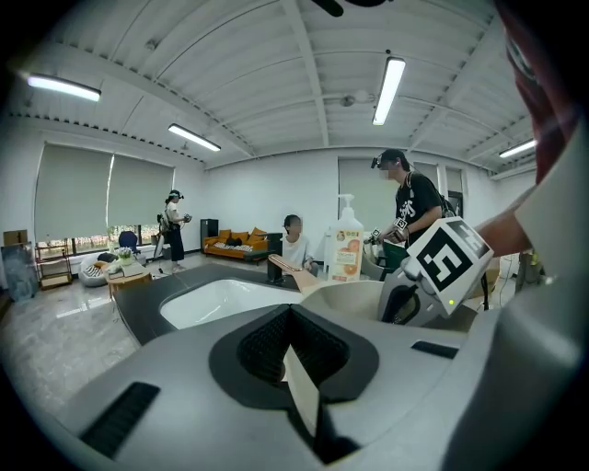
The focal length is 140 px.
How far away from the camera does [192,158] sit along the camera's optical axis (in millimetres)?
3339

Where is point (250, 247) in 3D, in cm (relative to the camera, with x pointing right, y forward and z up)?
(-91.6, 303.5, -26.3)

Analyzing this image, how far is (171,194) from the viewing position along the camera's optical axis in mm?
2149

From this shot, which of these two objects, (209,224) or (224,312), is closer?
(224,312)

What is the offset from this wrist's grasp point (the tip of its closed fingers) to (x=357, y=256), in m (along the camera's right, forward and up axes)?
(0.177, 0.256, -0.003)

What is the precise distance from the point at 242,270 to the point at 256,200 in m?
3.201

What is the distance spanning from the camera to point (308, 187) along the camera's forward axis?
3139mm

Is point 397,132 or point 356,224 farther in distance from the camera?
point 397,132

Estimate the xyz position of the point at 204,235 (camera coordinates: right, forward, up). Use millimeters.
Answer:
(-2527, 3660, 35)

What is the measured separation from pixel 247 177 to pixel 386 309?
4.012 metres

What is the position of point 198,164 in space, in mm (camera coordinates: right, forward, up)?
(-2925, 3585, 2267)

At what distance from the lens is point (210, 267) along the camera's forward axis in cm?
60.8

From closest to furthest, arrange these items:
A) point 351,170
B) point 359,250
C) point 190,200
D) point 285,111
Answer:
point 359,250 < point 285,111 < point 351,170 < point 190,200

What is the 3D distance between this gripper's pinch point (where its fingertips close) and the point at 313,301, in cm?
12.9

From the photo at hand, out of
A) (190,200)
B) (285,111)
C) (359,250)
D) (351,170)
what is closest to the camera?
(359,250)

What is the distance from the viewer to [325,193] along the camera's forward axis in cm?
306.4

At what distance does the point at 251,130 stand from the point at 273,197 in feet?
5.288

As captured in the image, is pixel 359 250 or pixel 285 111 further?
pixel 285 111

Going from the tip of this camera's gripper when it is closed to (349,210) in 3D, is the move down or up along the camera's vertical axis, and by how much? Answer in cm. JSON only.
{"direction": "up", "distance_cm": 13.2}

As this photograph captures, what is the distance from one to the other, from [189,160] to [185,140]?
1.087 m

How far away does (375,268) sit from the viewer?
1.086 meters

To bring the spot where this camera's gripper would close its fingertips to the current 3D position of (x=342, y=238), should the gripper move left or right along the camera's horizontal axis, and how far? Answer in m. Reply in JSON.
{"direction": "right", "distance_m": 0.138}

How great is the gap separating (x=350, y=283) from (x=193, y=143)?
4151mm

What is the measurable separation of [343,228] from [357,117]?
2741mm

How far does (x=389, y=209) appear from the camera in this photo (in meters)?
2.778

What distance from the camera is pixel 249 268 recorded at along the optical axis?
284.5 centimetres

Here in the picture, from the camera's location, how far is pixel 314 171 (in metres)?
3.068
